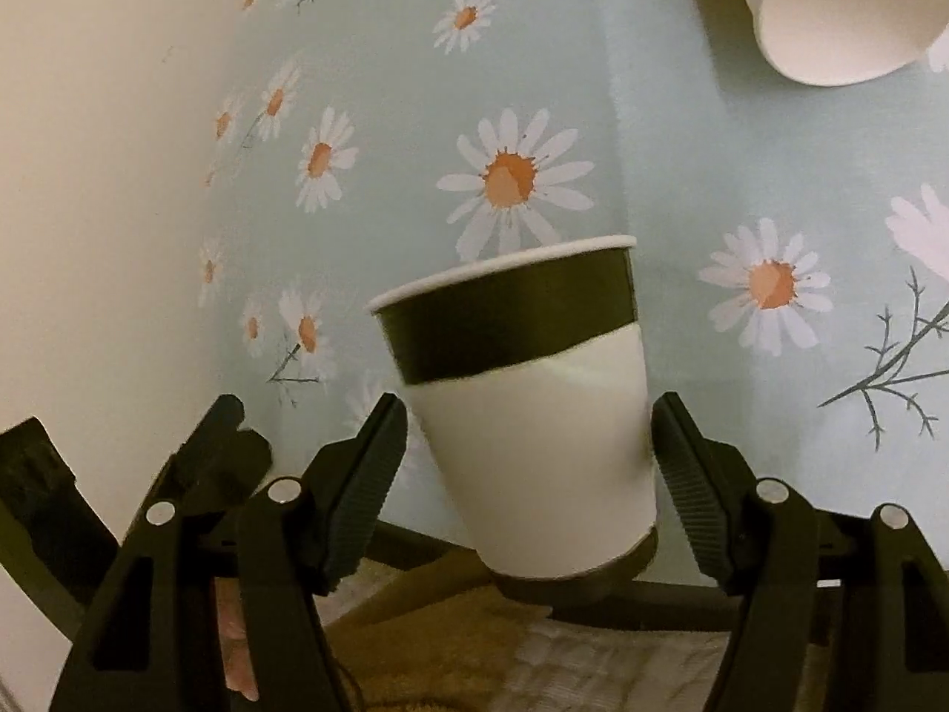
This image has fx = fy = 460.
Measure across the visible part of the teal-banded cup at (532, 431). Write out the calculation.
Actual span ≈ 5.2 cm
Edges: (432, 453), (649, 407)
Span in pixels = √((649 - 432)² + (453 - 407)²) = 222 px
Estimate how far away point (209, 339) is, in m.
0.320
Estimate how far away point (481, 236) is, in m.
0.178
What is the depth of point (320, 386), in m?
0.230
